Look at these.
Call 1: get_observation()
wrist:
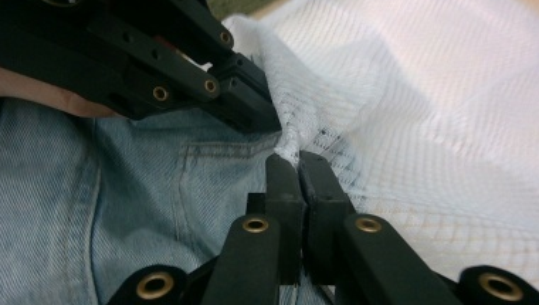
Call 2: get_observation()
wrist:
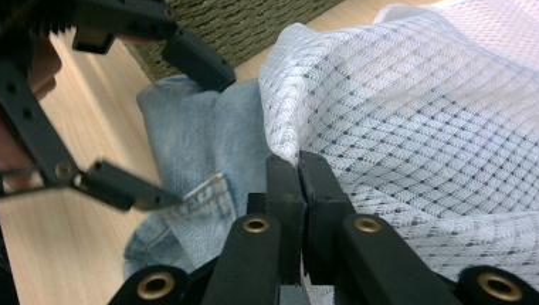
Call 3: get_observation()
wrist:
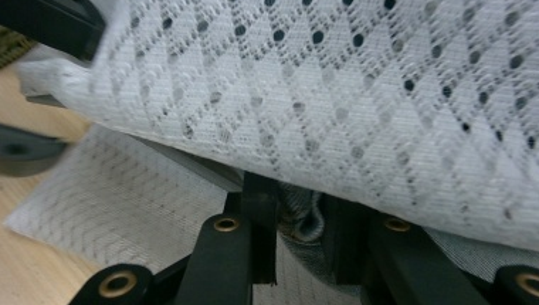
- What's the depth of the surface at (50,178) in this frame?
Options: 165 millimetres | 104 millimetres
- 165 millimetres
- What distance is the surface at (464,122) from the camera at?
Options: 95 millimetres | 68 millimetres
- 68 millimetres
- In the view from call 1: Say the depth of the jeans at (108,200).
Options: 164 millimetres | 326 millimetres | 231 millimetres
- 164 millimetres
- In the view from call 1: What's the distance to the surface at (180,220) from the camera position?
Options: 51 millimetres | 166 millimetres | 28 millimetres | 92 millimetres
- 166 millimetres
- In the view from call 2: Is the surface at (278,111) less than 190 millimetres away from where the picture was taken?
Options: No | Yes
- Yes
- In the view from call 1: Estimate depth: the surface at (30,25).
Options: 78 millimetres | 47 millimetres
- 78 millimetres
